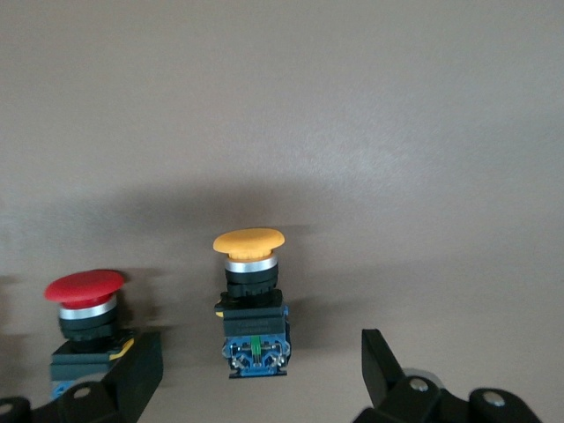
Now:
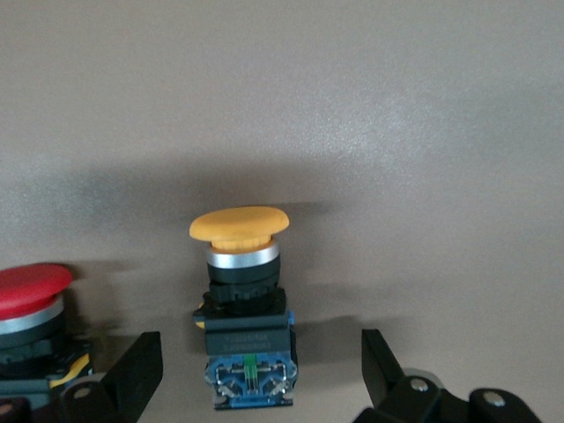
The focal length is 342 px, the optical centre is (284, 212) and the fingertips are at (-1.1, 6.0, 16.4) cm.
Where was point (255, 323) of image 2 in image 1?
[259, 313]
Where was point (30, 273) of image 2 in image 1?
[90, 277]
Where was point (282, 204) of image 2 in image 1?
[280, 225]
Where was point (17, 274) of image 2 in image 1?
[80, 277]
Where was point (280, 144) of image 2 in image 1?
[281, 173]
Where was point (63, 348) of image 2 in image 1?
[117, 333]
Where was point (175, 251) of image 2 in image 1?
[201, 260]
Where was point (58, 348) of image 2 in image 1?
[114, 332]
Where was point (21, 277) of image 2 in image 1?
[84, 279]
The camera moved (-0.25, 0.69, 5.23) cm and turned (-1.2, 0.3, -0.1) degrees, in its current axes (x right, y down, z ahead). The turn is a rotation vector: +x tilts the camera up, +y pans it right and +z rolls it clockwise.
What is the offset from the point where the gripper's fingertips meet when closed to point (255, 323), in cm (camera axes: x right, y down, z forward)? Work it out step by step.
Match in image 1: (259, 313)
Lens distortion: small
Corrected for the turn = (259, 313) rotated by (1.2, -0.3, 0.1) degrees = (257, 305)
Disparity in y = 305 - 323 = -18 px
Pixels from centre = 305 - 212 = 93 px
Depth = (focal length * move down - pixels from centre * move ahead) / disparity = (342 * 0.69 - 93 * 5.23) / (-18) = (235.98 - 486.39) / (-18) = -250.41 / (-18) = 13.9 cm
Right of the camera = (x - centre x) * depth / focal length = (255 - 284) * 13.9 / 342 = -1.2 cm
Down from the camera = (y - centre y) * depth / focal length = (323 - 212) * 13.9 / 342 = 4.5 cm
From the fingertips = (right, down, depth) - fingertips = (-1.2, 4.5, 13.9) - (-1.1, 6.0, 16.4) = (-0.1, -1.5, -2.5) cm
Between the fingers? maybe
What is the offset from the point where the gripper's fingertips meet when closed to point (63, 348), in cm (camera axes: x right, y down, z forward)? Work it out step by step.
Match in image 1: (117, 333)
Lens distortion: small
Corrected for the turn = (117, 333) rotated by (1.2, -0.3, 0.1) degrees = (116, 325)
Disparity in x = 116 - 63 = 53 px
Pixels from centre = 116 - 284 = -168 px
Depth = (focal length * move right - pixels from centre * move ahead) / disparity = (342 * (-0.25) - (-168) * 5.23) / 53 = (-85.5 - (-878.64)) / 53 = 793.14 / 53 = 15.0 cm
Right of the camera = (x - centre x) * depth / focal length = (63 - 284) * 15.0 / 342 = -9.7 cm
Down from the camera = (y - centre y) * depth / focal length = (348 - 212) * 15.0 / 342 = 6.0 cm
From the fingertips = (right, down, depth) - fingertips = (-9.7, 6.0, 15.0) - (-1.1, 6.0, 16.4) = (-8.6, 0.0, -1.4) cm
Between the fingers? no
